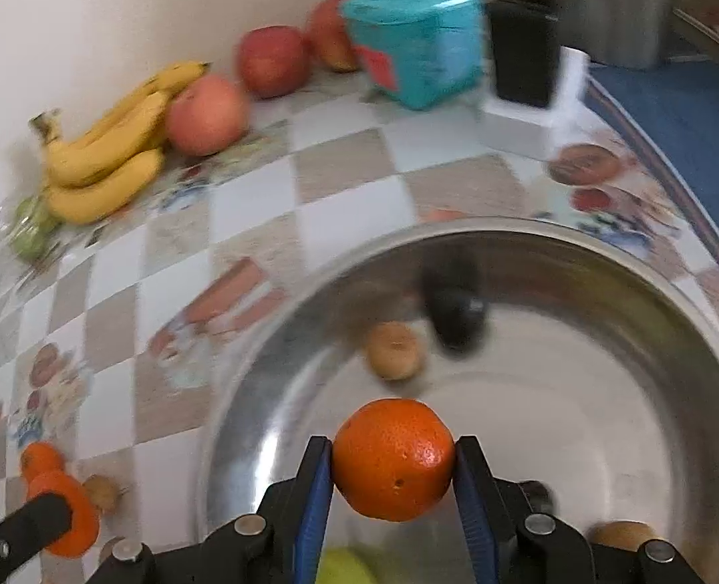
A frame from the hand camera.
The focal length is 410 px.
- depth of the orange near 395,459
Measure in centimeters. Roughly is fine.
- 10 centimeters.
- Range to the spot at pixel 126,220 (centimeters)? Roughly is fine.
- 32 centimeters.
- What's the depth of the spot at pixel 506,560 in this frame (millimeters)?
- 63 millimeters.
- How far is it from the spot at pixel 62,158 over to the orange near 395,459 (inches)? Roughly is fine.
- 17 inches.
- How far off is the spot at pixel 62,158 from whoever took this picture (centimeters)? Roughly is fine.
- 32 centimeters.
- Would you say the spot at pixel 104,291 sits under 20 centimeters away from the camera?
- No.
